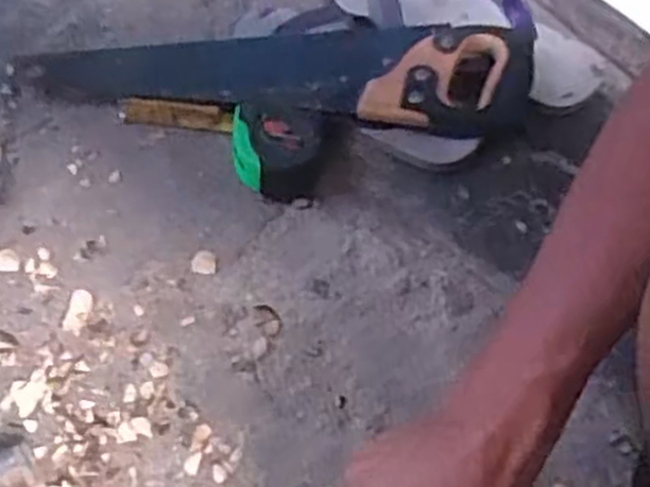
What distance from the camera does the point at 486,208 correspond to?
2.346ft

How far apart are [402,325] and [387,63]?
0.239 m

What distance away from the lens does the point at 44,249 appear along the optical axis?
652 millimetres

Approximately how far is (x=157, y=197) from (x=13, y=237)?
0.408 feet

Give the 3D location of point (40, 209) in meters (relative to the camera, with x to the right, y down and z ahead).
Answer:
(-0.238, -0.029, 0.675)

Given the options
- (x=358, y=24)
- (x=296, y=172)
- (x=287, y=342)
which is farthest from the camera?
(x=358, y=24)

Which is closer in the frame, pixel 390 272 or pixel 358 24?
pixel 390 272

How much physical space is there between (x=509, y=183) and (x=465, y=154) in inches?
1.68

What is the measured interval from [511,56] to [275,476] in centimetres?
42.6

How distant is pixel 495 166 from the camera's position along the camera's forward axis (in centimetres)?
73.3

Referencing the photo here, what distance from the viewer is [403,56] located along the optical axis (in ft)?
2.470

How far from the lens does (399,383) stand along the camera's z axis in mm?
619

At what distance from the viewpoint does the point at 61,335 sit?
613mm

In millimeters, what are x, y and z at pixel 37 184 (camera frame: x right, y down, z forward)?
(-246, -52, 692)

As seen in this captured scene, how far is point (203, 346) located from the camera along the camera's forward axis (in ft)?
2.054

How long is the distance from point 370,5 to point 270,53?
12.0 cm

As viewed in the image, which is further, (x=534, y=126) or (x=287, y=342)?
(x=534, y=126)

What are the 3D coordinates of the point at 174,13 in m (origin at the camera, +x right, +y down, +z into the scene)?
(-0.146, -0.222, 0.806)

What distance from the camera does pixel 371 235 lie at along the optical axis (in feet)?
2.287

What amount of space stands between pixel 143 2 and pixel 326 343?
0.400 m

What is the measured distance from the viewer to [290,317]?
0.644 metres

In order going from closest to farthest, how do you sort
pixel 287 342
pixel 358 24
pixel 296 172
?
pixel 287 342 < pixel 296 172 < pixel 358 24
